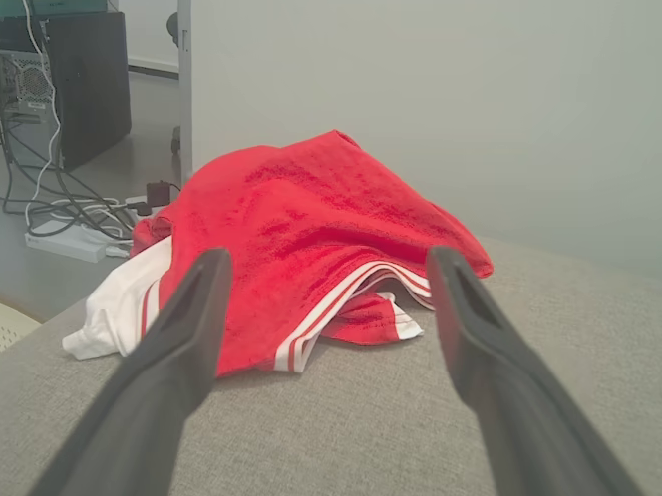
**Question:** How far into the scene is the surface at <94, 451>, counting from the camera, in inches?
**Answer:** 2.5 in.

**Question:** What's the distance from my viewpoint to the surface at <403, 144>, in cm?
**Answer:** 78.8 cm.

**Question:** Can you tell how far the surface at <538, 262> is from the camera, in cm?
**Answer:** 46.6 cm.

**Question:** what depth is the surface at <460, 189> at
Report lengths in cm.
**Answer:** 78.5 cm.

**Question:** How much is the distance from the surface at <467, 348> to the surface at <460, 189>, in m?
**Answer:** 0.738 m.

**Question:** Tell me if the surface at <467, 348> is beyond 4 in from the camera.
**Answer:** No.

